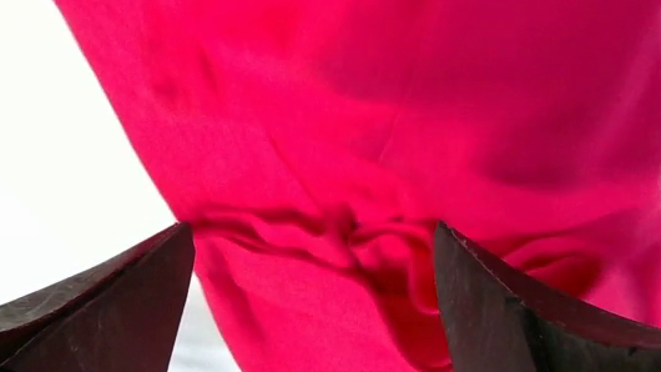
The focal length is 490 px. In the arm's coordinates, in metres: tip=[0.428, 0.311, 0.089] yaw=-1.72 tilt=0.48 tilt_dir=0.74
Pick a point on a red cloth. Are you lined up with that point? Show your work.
Red cloth: at (341, 64)
Where the gripper would land: (374, 143)
Error right in the image ≈ -0.013 m
Error up in the image ≈ 0.031 m
Image right, in the arm's axes = (cos(yaw), sin(yaw)) = (cos(-1.72), sin(-1.72)) = (-0.149, -0.989)
Image up, in the arm's axes = (-sin(yaw), cos(yaw)) = (0.989, -0.149)
Move = error right * image right + error up * image up = -0.013 * (-0.149, -0.989) + 0.031 * (0.989, -0.149) = (0.033, 0.008) m
New position = tip + move = (0.428, 0.311) + (0.033, 0.008) = (0.461, 0.319) m
Distance to move = sqrt(0.033^2 + 0.008^2) = 0.034 m
Lined up (within 0.02 m)? 0.034 >= 0.02, so no
